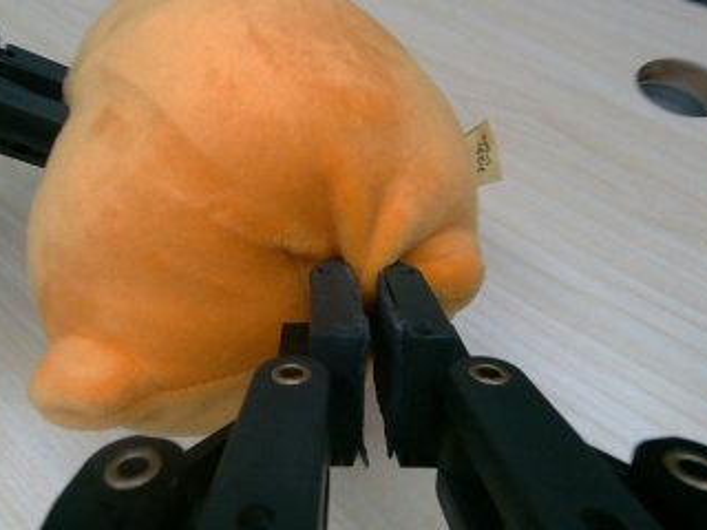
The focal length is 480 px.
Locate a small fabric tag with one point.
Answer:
(484, 151)

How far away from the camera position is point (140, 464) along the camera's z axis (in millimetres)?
59

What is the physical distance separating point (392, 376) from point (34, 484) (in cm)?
16.3

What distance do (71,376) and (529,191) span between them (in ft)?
0.713

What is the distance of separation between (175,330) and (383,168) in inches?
2.11

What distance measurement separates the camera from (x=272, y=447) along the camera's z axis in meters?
0.057

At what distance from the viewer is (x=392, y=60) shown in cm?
11.2

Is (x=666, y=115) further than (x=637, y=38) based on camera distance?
No

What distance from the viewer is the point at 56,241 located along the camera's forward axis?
0.090 metres

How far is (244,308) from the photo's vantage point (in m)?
0.097

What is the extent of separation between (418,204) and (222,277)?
0.143 ft

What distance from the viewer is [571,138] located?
0.263m

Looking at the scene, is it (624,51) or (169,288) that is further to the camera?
(624,51)

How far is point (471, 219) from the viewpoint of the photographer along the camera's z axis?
0.419ft

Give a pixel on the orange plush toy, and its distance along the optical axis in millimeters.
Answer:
(228, 199), 100 millimeters

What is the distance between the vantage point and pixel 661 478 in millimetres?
60

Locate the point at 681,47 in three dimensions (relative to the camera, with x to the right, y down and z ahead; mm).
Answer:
(197, -132, 304)

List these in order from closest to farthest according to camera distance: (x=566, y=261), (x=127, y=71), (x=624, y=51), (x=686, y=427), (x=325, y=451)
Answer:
(x=325, y=451) → (x=127, y=71) → (x=686, y=427) → (x=566, y=261) → (x=624, y=51)

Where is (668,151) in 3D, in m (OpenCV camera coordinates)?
(0.163, -0.059, 0.260)
